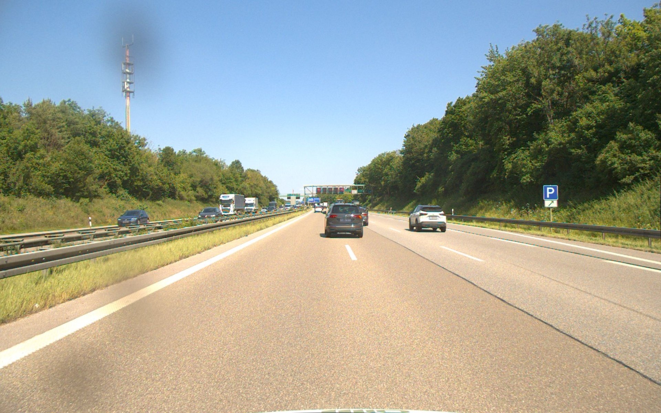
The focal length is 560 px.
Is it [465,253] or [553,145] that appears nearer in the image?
[465,253]

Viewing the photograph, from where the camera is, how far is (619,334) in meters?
6.83

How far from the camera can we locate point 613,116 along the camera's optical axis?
40.5 meters

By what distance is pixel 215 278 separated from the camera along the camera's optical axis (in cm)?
1131

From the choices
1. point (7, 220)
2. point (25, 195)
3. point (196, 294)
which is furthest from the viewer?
point (25, 195)

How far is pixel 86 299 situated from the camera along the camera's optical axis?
875 centimetres

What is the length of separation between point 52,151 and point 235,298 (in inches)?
2869

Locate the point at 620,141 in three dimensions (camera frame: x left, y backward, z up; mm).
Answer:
(-18401, -35876, 3758)

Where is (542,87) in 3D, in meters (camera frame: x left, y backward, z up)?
(-18.54, -49.85, 9.92)

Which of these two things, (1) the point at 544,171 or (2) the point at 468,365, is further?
(1) the point at 544,171

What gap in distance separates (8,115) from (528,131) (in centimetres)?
6852

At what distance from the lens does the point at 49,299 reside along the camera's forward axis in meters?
7.98

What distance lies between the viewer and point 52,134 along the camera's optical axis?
2841 inches

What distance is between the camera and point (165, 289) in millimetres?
9937

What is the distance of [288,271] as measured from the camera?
12969mm

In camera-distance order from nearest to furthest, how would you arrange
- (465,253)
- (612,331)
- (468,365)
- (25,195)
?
(468,365) → (612,331) → (465,253) → (25,195)

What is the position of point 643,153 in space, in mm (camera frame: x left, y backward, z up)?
(-19283, -34787, 2950)

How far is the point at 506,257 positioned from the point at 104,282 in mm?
11692

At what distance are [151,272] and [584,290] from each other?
8888 millimetres

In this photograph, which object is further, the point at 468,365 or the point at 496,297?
the point at 496,297

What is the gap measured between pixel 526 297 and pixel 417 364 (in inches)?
187

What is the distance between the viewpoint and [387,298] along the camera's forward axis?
9216 mm

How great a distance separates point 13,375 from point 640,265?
15.2 metres
